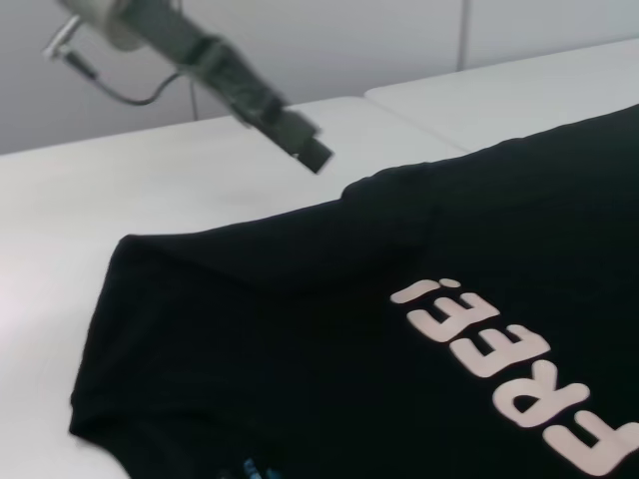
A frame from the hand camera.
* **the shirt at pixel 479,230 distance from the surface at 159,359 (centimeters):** 27.4
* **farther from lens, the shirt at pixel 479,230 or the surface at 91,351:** shirt at pixel 479,230
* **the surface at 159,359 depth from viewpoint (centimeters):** 37.8
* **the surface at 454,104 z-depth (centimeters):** 79.5
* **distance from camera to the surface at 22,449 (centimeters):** 32.8
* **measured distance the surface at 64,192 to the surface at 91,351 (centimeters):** 28.3
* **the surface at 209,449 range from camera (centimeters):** 31.6
